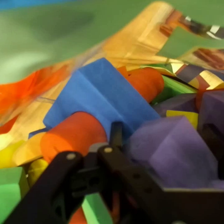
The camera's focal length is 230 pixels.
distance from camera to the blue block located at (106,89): 17.1 cm.
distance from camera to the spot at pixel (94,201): 13.4 cm.
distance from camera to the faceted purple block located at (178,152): 13.2 cm.
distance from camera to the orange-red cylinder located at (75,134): 16.5 cm.
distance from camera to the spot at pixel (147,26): 33.7 cm.
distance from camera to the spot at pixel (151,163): 12.3 cm.
